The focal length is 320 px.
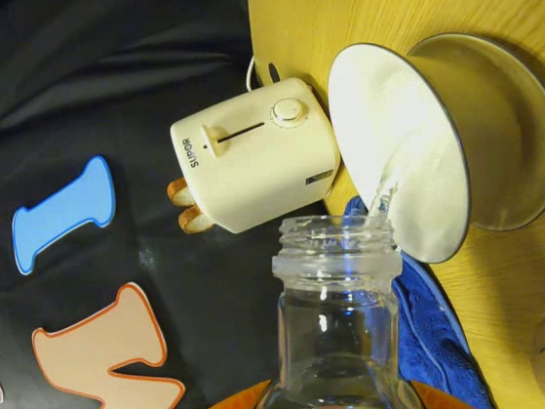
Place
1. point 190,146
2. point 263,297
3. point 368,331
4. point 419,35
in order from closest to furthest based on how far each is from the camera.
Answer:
point 368,331 → point 419,35 → point 190,146 → point 263,297

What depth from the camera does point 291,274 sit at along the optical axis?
0.094 metres

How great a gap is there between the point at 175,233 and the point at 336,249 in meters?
0.496

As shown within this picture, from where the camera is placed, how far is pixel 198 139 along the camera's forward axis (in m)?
0.325

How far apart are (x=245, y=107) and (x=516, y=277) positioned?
1.039ft

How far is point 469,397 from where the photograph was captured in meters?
0.238

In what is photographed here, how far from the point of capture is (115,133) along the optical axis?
56.2 centimetres

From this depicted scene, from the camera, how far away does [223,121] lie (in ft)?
1.086

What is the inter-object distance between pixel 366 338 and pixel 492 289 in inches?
5.98

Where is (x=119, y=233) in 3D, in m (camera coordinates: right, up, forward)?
(-0.287, -0.047, 0.530)

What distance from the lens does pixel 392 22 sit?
0.155m

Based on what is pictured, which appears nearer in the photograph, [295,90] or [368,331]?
[368,331]

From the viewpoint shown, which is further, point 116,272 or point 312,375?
point 116,272

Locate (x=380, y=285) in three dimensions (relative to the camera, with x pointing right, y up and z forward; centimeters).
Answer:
(3.3, -2.8, 8.9)

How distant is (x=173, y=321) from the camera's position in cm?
50.6

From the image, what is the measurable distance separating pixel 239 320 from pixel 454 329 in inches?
14.66

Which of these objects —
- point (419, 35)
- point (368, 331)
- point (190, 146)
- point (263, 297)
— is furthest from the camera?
point (263, 297)

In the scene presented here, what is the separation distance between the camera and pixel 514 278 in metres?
0.145

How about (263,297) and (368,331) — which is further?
(263,297)

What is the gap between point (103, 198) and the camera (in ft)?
1.772

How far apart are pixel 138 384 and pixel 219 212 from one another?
412 mm

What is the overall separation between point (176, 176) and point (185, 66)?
0.942 ft

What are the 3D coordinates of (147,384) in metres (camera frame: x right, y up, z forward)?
(-0.251, -0.346, 0.450)
